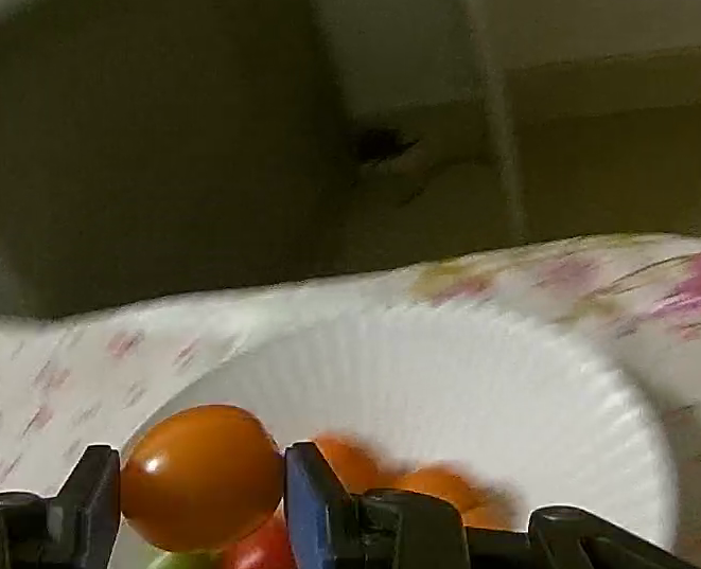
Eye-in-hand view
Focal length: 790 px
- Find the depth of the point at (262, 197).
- 81.1 cm.
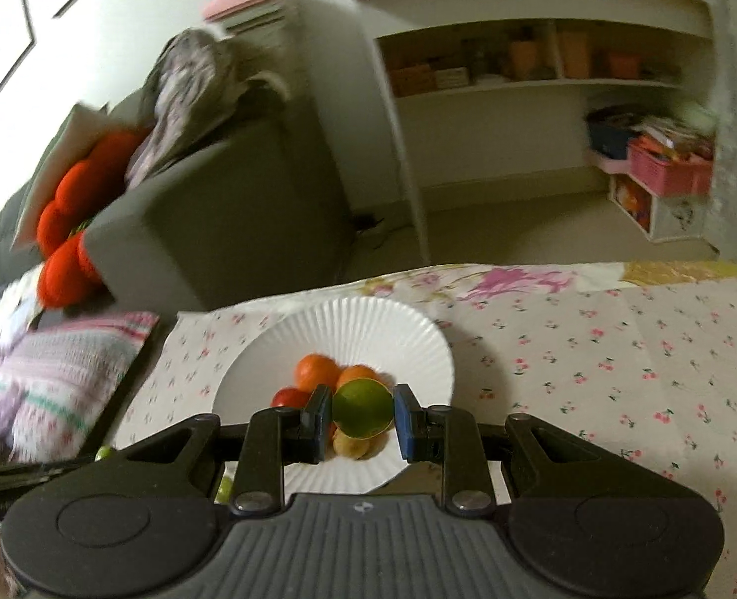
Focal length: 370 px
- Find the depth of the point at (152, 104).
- 74.7 cm.
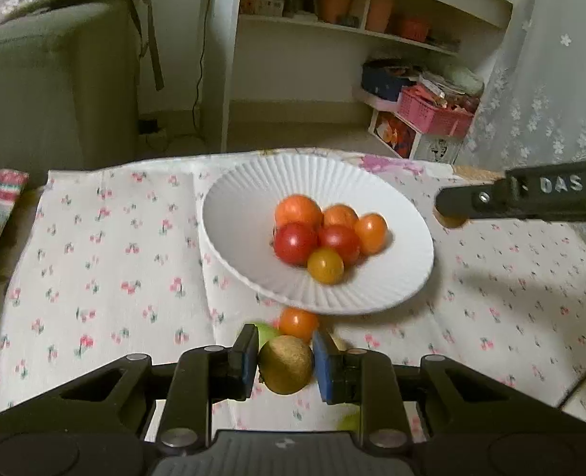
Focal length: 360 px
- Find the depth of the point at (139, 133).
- 108.5 cm.
